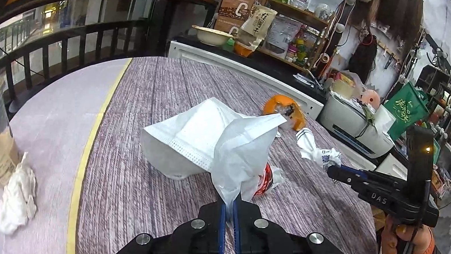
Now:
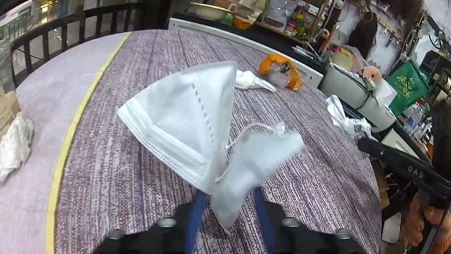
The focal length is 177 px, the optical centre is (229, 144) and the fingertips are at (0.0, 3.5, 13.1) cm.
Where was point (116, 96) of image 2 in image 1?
[119, 148]
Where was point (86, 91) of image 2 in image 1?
[87, 137]
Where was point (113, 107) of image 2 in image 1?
[118, 163]
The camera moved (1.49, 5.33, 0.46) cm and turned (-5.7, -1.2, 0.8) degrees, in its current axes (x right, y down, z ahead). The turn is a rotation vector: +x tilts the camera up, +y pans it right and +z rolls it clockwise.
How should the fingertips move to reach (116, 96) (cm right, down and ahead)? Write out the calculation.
Match in image 1: (119, 148)
Lens distortion: too large to triangulate
Depth by eye ≈ 20.0 cm
Right of the camera ≈ -15.6 cm
Down from the camera ≈ -6.6 cm
From the fingertips = (right, down, depth) - fingertips = (-15.6, -6.6, 20.0) - (0.0, 3.5, 13.1) = (-15.6, -10.1, 6.9) cm
Between the fingers? no
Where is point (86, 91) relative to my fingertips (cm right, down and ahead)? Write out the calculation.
Match in image 1: (87, 137)
Lens distortion: too large to triangulate
Depth by eye ≈ 18.9 cm
Right of the camera ≈ -21.3 cm
Down from the camera ≈ -8.0 cm
From the fingertips = (right, down, depth) - fingertips = (-21.3, -8.0, 18.9) - (0.0, 3.5, 13.1) = (-21.3, -11.5, 5.8) cm
Between the fingers? no
